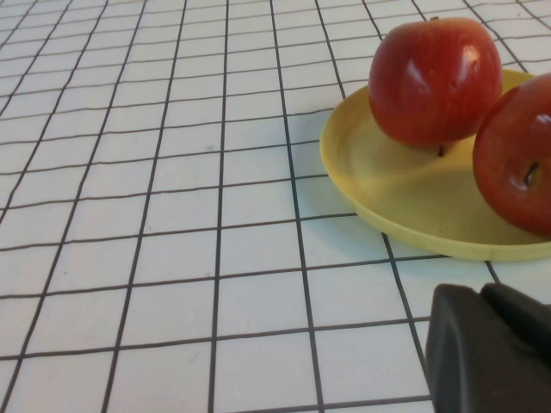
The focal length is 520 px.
**Question:** Would nudging the camera leftward bring the apple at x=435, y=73 closer to the middle of the view?
1. yes
2. no
**Answer:** 2

**Question:** If this photo were flipped top to bottom, which half would the apple appear in, left or right?
1. left
2. right
**Answer:** 2

